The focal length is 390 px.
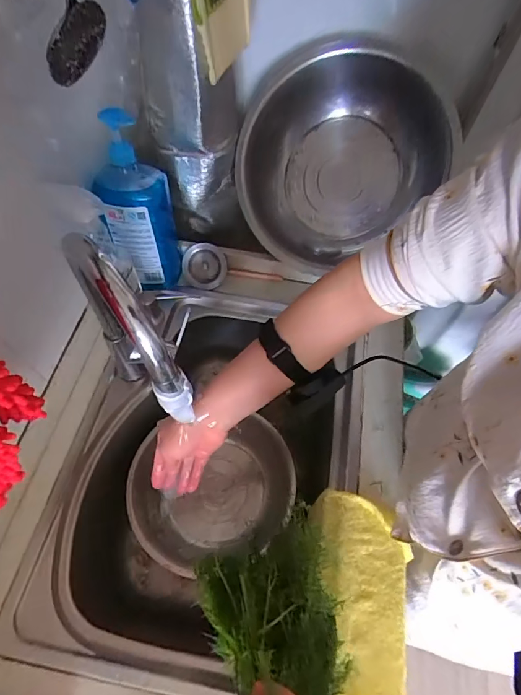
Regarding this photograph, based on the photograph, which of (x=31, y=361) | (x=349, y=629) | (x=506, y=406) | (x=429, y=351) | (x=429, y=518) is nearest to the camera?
(x=506, y=406)

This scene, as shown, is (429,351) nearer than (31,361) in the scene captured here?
No

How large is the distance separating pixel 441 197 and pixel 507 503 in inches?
9.59

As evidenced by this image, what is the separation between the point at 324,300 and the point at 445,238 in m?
0.137

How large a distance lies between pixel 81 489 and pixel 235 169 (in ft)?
1.928

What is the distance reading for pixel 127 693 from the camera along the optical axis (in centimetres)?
44.2

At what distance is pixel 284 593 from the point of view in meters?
0.342

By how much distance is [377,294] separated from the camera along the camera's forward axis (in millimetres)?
393

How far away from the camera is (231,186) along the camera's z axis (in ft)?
2.328

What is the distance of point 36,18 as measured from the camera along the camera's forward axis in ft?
1.420

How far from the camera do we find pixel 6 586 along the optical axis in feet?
1.624

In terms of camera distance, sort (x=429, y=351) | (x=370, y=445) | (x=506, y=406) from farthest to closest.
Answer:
(x=429, y=351) > (x=370, y=445) > (x=506, y=406)

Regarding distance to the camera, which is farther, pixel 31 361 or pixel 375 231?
pixel 375 231

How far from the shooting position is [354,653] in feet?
1.526

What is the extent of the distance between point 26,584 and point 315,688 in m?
0.424

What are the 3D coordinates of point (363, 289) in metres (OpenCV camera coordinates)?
(0.109, -0.061, 0.409)

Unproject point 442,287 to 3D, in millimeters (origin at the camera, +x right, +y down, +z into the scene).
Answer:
(156, -51, 333)

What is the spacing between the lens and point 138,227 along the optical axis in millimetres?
605

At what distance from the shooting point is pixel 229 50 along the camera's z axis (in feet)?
1.767

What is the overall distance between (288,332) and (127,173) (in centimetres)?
35.5

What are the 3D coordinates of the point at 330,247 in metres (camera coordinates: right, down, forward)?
(0.137, -0.195, 0.755)

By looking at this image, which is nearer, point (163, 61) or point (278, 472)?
point (163, 61)

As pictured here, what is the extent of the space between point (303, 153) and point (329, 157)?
0.174 feet
